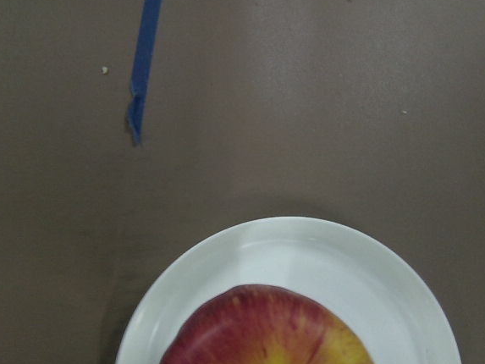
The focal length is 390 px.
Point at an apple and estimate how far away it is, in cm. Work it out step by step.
Position in the image: (247, 321)
Edge pixels: (174, 339), (358, 339)
Apparent size = 358 - 174 = 184 px
True size: about 7.5 cm
Distance from the camera = focal length * true size / apparent size = 390 * 7.5 / 184 = 15.9 cm
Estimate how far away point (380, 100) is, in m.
0.248
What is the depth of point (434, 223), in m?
0.243
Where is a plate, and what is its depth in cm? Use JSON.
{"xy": [327, 261], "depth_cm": 22.6}
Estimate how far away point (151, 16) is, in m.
0.237
